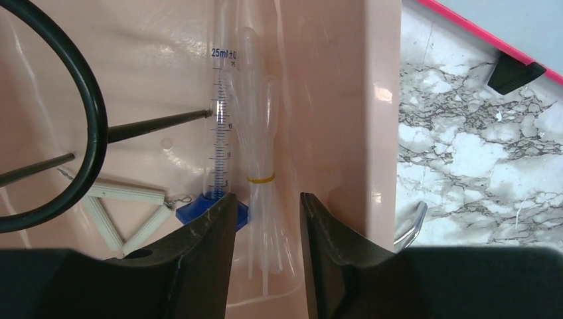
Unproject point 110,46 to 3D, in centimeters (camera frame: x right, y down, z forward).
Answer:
(-11.8, -7.9, 19.4)

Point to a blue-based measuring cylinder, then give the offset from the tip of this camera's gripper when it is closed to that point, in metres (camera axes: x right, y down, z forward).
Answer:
(219, 133), offset (-0.039, -0.040, 0.055)

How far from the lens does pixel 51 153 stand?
0.207 metres

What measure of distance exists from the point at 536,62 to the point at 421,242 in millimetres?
182

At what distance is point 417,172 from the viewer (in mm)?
265

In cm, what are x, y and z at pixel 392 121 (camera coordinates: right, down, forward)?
(3.2, -1.2, 8.5)

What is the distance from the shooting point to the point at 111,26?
0.625 ft

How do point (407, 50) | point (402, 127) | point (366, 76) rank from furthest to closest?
point (402, 127), point (407, 50), point (366, 76)

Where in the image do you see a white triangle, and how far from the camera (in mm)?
[126,212], 230 mm

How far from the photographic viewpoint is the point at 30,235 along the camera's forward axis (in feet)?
0.617

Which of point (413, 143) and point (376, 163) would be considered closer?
point (376, 163)

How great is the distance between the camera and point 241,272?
247mm

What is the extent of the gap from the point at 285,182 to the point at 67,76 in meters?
0.169

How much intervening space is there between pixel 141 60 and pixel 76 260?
0.198m

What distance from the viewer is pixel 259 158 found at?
0.684 feet

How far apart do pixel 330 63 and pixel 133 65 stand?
15.5cm

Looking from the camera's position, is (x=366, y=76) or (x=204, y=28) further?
(x=204, y=28)

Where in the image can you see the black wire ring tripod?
(89, 106)

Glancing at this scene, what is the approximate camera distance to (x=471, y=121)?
0.844 feet

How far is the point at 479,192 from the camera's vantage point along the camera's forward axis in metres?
0.284
